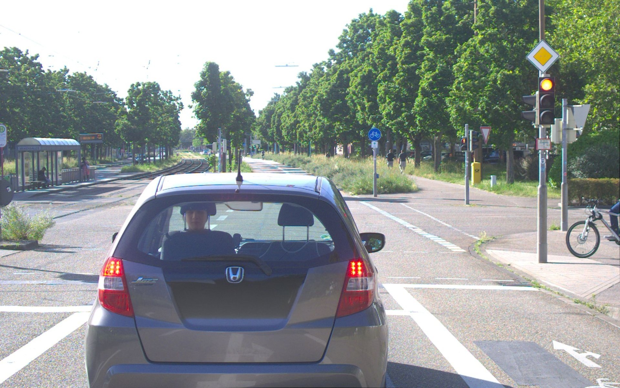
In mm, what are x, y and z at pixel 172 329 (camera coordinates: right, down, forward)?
(-700, 716, 5712)

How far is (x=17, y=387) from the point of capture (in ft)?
26.0

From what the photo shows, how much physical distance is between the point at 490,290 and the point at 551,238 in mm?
10442

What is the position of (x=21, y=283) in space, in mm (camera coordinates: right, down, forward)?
(-3912, 1258, 15099)

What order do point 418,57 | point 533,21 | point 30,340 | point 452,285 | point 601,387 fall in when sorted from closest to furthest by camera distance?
point 601,387 < point 30,340 < point 452,285 < point 533,21 < point 418,57

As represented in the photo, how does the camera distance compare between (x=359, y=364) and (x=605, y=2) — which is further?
(x=605, y=2)

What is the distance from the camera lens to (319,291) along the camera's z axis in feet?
18.8

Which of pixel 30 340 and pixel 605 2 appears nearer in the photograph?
pixel 30 340

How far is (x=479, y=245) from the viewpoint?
77.8 feet

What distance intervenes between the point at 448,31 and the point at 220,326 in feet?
199

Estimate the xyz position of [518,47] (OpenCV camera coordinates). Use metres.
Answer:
(10.44, -7.03, 54.82)

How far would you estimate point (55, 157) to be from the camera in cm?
6700

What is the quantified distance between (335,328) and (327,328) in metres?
0.04

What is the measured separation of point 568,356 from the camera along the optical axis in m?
9.53

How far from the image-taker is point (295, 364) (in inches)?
224

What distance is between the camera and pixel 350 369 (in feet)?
18.7

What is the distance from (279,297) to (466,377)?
318 cm

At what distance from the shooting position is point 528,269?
18315 mm

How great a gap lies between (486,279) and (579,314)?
4.27 metres

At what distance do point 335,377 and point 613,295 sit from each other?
933cm

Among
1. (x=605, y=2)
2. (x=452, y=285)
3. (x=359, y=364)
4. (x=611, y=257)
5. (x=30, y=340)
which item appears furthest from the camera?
(x=605, y=2)

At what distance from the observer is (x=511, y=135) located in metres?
54.1

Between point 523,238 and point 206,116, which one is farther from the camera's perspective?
point 206,116
